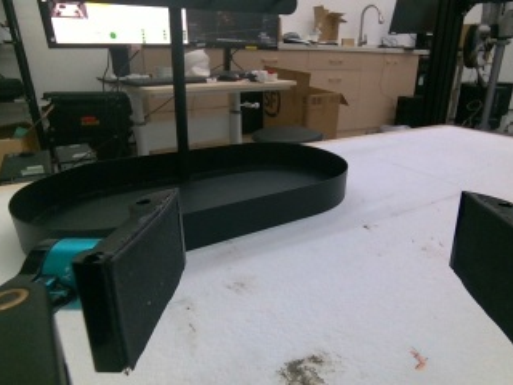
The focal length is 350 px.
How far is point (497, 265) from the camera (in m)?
0.08
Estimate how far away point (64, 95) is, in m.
2.38
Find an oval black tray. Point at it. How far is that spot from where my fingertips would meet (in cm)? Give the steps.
Where the fingertips would meet: at (313, 215), depth ≈ 11.4 cm
Oval black tray: at (254, 186), depth ≈ 37.8 cm
Ahead = object depth − fingertip depth = 37.8 − 11.4 = 26.4 cm
Right of the fingertips ≈ -4.2 cm
Down from the fingertips ≈ -1.4 cm
Total distance = √(ahead² + right² + down²) = √(26.4² + (-4.2)² + (-1.4)²) = 26.8 cm
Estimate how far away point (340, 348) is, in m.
0.17
